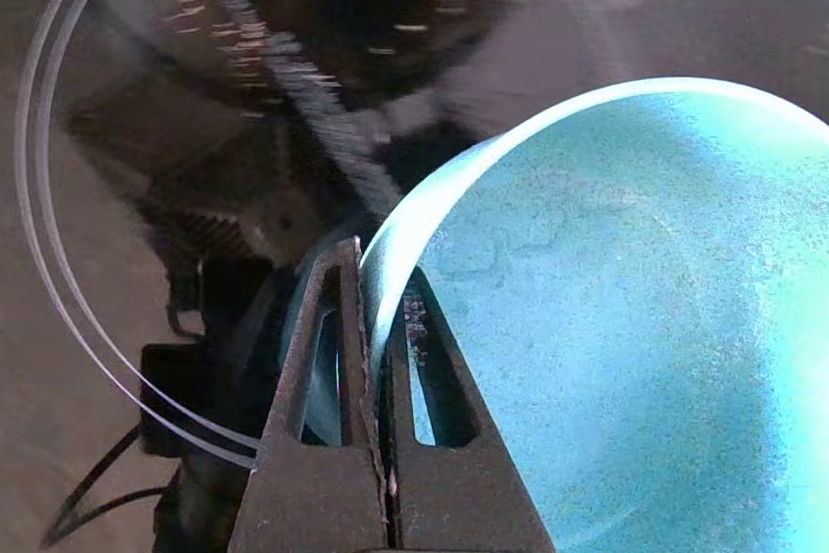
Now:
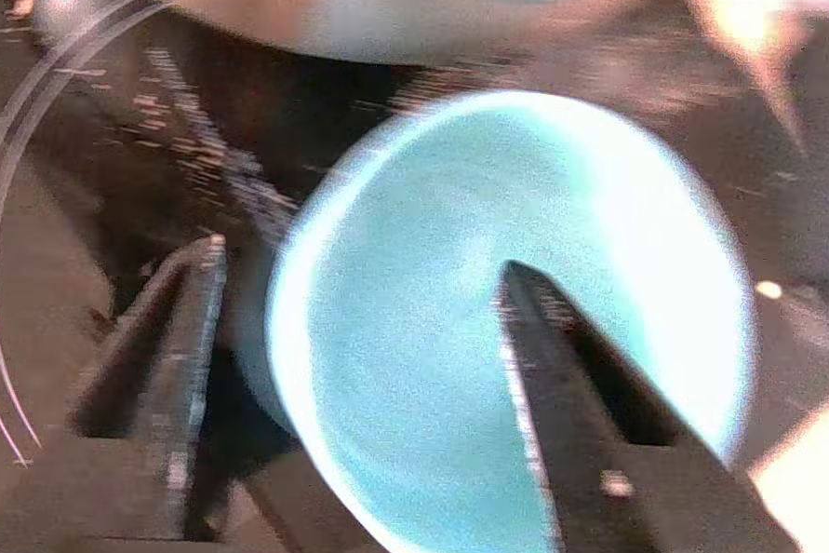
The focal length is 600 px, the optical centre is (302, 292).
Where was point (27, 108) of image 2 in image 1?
[69, 2]
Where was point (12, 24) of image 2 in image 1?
out of view
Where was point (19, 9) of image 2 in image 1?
out of view
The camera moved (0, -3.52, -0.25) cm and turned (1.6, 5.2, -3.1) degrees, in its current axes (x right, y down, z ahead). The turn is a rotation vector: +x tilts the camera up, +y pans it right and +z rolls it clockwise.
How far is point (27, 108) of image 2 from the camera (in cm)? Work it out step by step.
Match in image 1: (69, 2)
Lens distortion: small
With the camera's turn undone = (69, 2) rotated by (-1.6, -5.2, 3.1) degrees = (24, -2)
Disparity in y = -2 − 108 = -110 px
Pixels from centre = -2 − 292 = -294 px
Depth = (focal length × move down − pixels from centre × move ahead) / disparity = (600 × (-3.52) − (-294) × (-0.25)) / (-110) = (-2112 − 73.5) / (-110) = -2185.5 / (-110) = 19.9 cm
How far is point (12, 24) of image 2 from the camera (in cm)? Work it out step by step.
Match in image 1: out of view, so can't triangulate
Depth ≈ 19.6 cm
